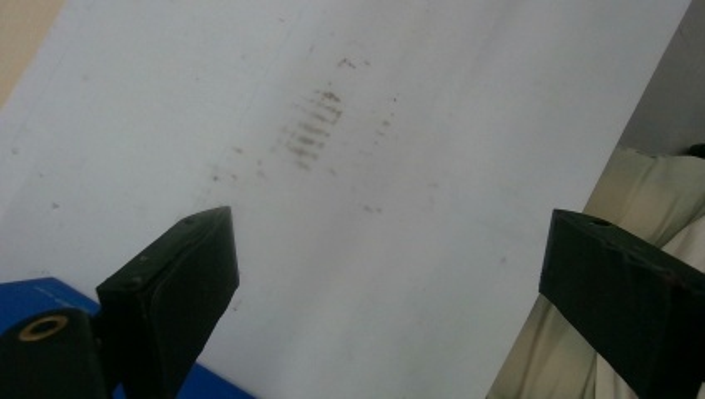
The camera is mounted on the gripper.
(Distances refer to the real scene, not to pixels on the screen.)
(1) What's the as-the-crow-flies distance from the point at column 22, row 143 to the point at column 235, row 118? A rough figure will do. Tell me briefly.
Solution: Close to 8in.
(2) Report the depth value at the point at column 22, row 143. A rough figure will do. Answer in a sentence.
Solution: The camera is 13in from the point at column 22, row 143.
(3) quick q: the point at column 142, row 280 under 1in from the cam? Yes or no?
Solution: No
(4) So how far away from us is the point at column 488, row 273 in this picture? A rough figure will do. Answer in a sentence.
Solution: Its depth is about 12in.
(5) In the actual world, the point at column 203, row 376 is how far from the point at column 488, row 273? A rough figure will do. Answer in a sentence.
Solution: My estimate is 10in.
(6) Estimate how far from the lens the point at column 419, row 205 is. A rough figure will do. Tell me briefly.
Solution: Roughly 12in from the viewpoint.
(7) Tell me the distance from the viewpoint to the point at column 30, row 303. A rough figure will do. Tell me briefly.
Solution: 11in.
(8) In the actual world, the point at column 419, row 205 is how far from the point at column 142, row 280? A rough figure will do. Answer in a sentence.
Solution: That's roughly 10in.
